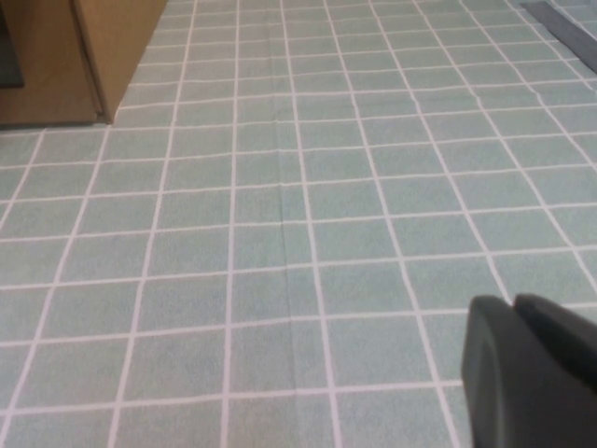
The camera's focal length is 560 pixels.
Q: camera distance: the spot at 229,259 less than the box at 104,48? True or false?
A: true
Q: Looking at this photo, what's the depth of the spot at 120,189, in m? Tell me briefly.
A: The camera sees the spot at 120,189 at a depth of 0.38 m.
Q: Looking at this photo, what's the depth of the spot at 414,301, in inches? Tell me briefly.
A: The spot at 414,301 lies at roughly 12 in from the camera.
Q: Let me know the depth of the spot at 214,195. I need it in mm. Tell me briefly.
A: In camera coordinates, the spot at 214,195 has a depth of 370 mm.
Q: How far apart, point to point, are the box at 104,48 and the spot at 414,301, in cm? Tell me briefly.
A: The distance of the box at 104,48 from the spot at 414,301 is about 29 cm.
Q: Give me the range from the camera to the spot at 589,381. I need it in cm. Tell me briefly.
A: The range from the camera to the spot at 589,381 is 7 cm.
